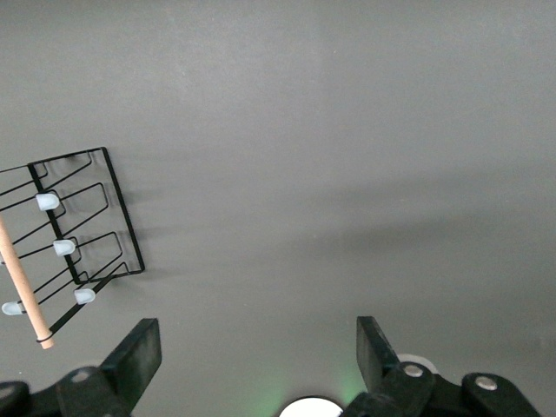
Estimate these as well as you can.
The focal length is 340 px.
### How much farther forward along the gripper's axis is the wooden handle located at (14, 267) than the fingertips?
251 mm

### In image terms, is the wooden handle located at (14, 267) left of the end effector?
yep

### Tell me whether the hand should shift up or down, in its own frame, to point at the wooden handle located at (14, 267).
down

